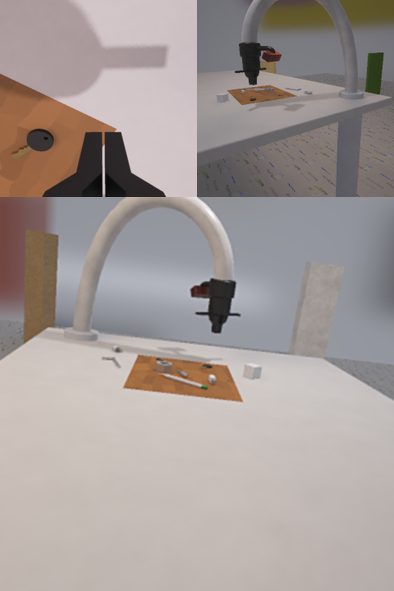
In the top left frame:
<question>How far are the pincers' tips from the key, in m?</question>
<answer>The distance separating the key from the fingertips is 0.106 m.</answer>
